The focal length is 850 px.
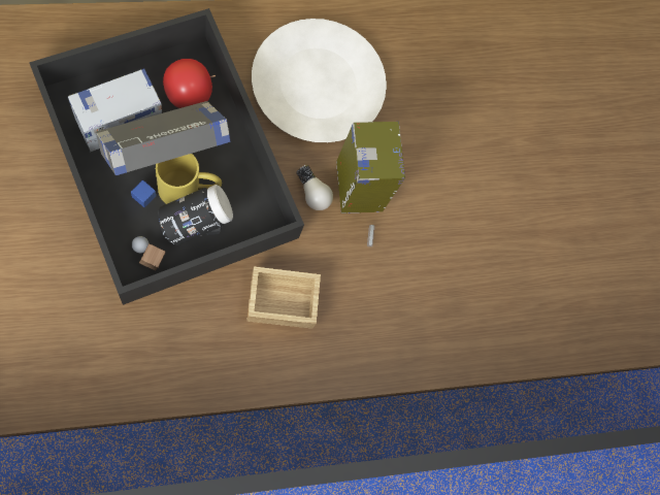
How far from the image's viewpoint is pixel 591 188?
1.500 m

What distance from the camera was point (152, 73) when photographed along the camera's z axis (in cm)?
143.1

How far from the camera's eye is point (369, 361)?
53.40 inches

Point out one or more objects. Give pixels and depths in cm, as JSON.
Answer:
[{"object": "box", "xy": [162, 137], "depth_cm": 124.8}, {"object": "tray", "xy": [284, 297], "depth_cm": 136.1}, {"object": "jar", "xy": [195, 215], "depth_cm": 129.0}, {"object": "plate", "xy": [318, 79], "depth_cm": 147.3}]

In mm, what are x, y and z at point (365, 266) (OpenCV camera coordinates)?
(59, 31, 1398)

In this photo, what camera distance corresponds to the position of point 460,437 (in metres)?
2.299

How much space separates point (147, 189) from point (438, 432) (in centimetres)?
126.0

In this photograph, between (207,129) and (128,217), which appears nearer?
(207,129)

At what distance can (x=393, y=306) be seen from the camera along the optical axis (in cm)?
138.7

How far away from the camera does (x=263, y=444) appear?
2.217m

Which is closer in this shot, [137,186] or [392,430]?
[137,186]

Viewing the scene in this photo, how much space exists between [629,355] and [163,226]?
0.797 m

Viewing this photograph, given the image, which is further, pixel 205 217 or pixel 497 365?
pixel 497 365

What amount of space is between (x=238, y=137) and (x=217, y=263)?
23.3 centimetres

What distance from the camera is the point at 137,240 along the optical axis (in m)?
1.324

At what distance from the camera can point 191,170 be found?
136.6cm

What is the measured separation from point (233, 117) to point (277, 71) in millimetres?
115

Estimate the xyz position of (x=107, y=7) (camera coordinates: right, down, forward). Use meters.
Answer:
(-0.381, -0.411, 1.455)
